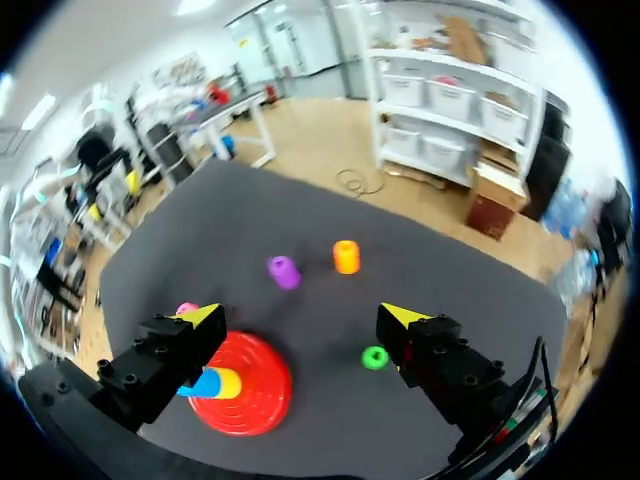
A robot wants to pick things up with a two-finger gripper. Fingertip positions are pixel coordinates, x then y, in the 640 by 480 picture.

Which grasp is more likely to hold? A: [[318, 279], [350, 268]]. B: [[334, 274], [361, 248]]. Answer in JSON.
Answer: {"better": "B", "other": "finger_hits_object"}

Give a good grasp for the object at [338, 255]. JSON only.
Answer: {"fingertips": [[331, 262], [364, 258]]}

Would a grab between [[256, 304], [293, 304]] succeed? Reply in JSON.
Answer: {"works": false, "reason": "misses"}

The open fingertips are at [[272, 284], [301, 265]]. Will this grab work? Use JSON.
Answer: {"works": true}

